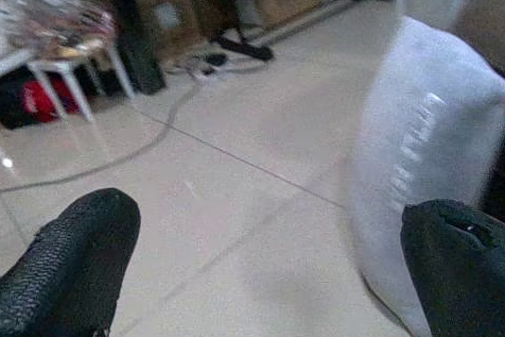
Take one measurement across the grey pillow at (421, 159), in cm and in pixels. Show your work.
Physical size ≈ 38.3 cm
Endpoints: (374, 291), (463, 42)
Apparent size = √((463 − 374)² + (291 − 42)²) = 264 px
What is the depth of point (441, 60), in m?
0.505
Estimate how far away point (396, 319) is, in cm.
69.2
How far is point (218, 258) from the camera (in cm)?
90.3
